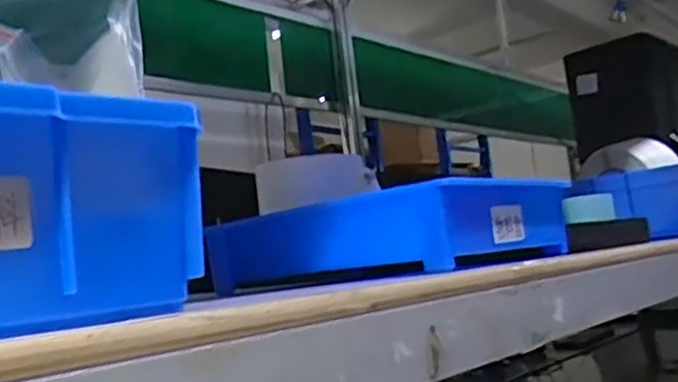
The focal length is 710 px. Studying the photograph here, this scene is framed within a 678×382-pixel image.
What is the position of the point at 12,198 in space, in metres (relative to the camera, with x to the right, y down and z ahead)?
(-0.131, 0.003, 0.286)

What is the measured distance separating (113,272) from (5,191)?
57mm

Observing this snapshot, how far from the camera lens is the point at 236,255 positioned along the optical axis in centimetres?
70.0

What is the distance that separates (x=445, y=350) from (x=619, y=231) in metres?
0.484

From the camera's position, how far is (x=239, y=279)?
2.287 ft

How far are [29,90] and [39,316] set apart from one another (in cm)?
9.2

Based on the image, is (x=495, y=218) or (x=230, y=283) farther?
(x=230, y=283)

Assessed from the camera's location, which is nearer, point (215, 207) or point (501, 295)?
point (501, 295)

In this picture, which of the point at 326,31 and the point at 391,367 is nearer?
the point at 391,367

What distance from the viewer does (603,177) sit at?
1.070m

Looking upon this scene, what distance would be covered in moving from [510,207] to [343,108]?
128.4 cm

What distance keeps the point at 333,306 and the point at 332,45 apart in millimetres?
1541

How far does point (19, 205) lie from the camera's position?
0.287 metres

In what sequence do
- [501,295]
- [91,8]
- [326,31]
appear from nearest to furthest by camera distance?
[91,8] → [501,295] → [326,31]

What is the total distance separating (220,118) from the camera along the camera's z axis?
180.2cm

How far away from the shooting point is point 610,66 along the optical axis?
1267 mm

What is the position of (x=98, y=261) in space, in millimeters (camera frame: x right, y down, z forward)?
(-104, 31, 309)

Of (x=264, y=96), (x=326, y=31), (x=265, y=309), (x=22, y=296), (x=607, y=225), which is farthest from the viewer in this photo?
(x=326, y=31)

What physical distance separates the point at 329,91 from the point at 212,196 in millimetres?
879

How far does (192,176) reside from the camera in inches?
13.38

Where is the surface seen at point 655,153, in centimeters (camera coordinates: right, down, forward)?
(48.1, -5.7, 108.7)

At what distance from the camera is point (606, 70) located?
4.206 feet

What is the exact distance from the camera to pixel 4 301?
289mm
